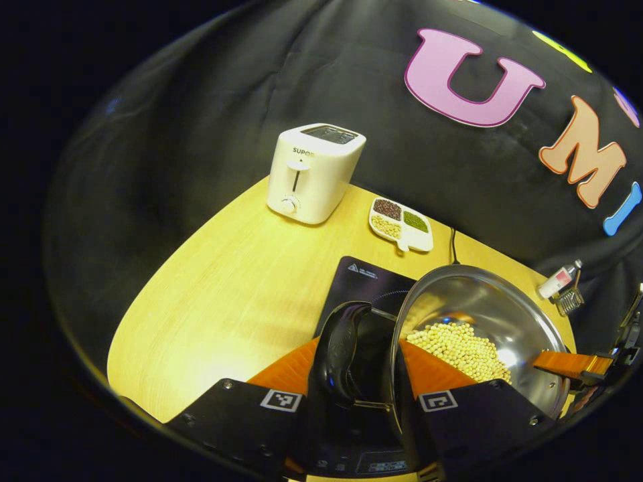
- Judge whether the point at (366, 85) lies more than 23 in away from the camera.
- No
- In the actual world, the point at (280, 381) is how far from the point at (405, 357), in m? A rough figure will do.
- About 0.07 m
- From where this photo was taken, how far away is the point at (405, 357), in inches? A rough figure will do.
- About 4 in
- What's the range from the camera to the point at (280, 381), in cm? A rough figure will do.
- About 8 cm
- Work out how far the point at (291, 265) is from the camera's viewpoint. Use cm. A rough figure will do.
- About 31 cm
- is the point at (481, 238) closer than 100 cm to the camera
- Yes
